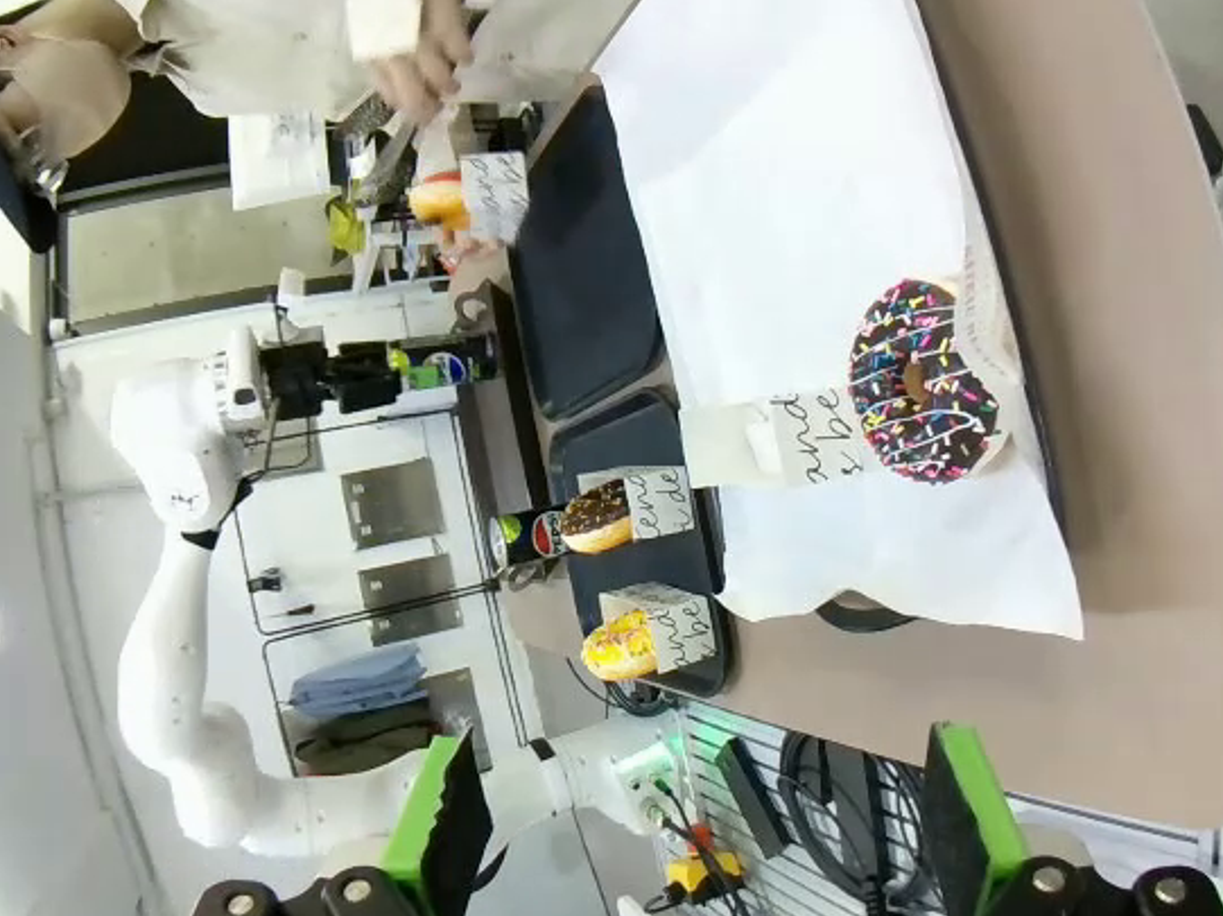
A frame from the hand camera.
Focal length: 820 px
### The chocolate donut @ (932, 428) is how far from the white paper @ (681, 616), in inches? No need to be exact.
13

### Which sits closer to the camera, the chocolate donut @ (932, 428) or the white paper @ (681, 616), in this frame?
chocolate donut

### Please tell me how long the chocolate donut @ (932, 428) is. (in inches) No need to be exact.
3

